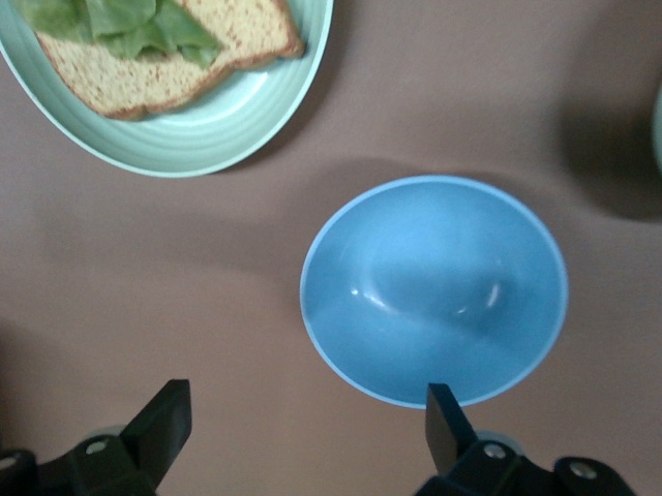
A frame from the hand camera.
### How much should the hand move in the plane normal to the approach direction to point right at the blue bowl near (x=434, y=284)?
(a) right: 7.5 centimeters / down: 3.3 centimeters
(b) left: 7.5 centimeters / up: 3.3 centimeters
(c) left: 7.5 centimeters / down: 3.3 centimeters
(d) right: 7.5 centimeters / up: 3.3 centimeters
(d) right: 7.5 centimeters / up: 3.3 centimeters

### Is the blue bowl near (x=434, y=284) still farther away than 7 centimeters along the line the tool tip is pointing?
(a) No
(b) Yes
(b) Yes

